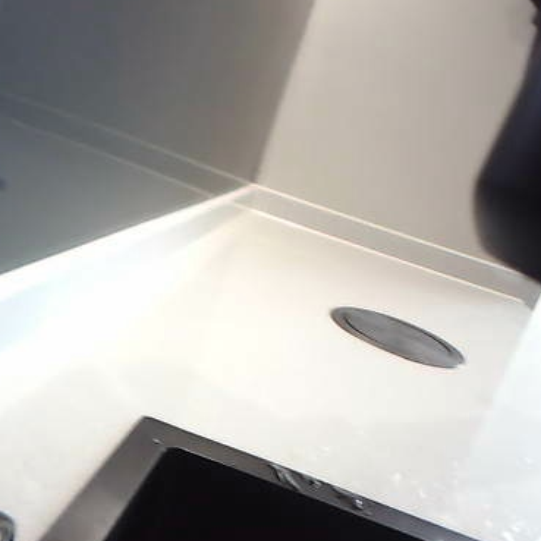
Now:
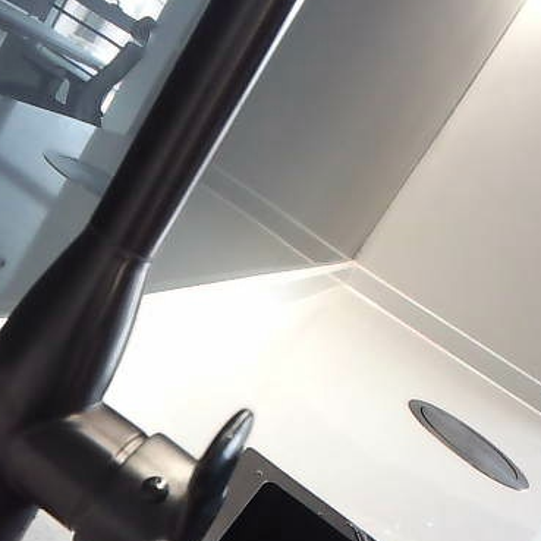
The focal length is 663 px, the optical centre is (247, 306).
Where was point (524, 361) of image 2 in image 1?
[445, 238]
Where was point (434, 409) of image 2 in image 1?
[359, 312]
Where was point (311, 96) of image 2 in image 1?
[125, 13]
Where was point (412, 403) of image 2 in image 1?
[335, 313]
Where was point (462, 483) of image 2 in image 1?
[395, 379]
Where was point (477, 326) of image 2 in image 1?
[392, 216]
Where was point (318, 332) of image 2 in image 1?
[226, 266]
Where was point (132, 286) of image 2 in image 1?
out of view
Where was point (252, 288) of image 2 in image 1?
[132, 240]
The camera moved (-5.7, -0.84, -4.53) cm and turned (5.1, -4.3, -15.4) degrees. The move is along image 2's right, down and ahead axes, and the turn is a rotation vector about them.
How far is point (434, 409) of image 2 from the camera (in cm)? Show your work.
Same point in image 1: (359, 312)
Lens distortion: small
Corrected for the turn = (359, 312) rotated by (-5.1, 4.3, 15.4) degrees = (398, 408)
Disparity in x = 398 − 434 = -36 px
Pixels from centre = 398 − 247 = 151 px
Depth = (focal length × move right − pixels from centre × move ahead) / disparity = (663 × (-5.7) − 151 × (-4.53)) / (-36) = (-3779.1 − (-684.03)) / (-36) = -3095.07 / (-36) = 86.0 cm
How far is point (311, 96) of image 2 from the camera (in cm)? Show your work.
Same point in image 1: (125, 13)
Lens distortion: small
Corrected for the turn = (125, 13) rotated by (-5.1, 4.3, 15.4) degrees = (249, 68)
Disparity in x = 249 − 311 = -62 px
Pixels from centre = 249 − 247 = 2 px
Depth = (focal length × move right − pixels from centre × move ahead) / disparity = (663 × (-5.7) − 2 × (-4.53)) / (-62) = (-3779.1 − (-9.06)) / (-62) = -3770.04 / (-62) = 60.8 cm
